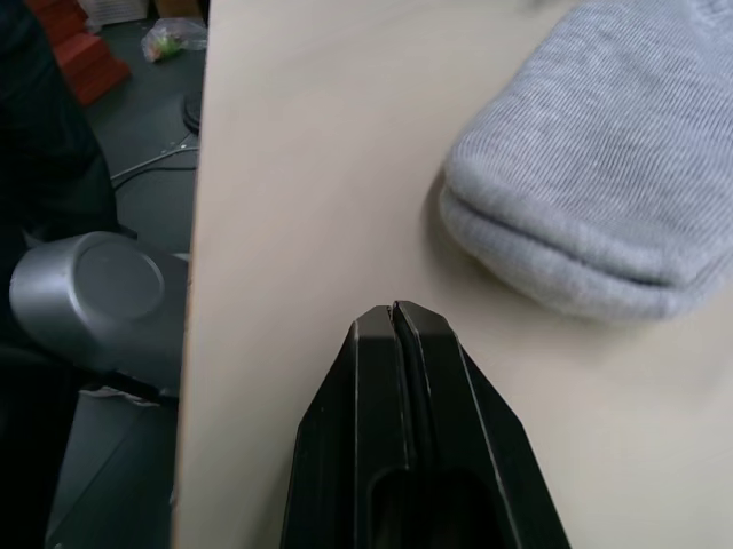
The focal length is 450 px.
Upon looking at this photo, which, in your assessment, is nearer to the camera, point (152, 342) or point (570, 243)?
point (570, 243)

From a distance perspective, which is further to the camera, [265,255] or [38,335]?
[38,335]

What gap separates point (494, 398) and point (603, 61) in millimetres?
109

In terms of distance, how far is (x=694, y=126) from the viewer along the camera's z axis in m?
0.106

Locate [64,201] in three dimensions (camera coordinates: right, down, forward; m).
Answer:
(-0.540, -0.123, 0.800)

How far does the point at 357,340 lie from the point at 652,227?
0.212ft

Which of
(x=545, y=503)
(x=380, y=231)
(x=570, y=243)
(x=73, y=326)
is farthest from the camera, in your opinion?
(x=73, y=326)

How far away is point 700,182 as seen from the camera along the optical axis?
3.70 inches

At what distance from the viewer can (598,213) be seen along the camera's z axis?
94 mm

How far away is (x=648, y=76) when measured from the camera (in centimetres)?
11.9

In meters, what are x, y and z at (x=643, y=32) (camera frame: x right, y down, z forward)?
(0.081, -0.070, 0.130)

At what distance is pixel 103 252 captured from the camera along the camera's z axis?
0.988 ft

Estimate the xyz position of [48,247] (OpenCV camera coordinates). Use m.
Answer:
(-0.212, -0.015, 0.298)

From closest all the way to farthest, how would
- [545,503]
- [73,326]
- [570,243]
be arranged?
1. [545,503]
2. [570,243]
3. [73,326]

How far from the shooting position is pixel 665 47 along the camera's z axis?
125mm

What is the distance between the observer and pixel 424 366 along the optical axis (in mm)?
68

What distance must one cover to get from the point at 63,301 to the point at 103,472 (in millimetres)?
681

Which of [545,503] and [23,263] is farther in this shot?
[23,263]

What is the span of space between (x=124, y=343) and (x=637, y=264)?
0.983 feet

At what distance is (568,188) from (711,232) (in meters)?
0.028

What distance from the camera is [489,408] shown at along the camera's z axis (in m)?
0.064

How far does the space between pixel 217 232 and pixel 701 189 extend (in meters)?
0.121

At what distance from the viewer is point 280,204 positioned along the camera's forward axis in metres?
0.133
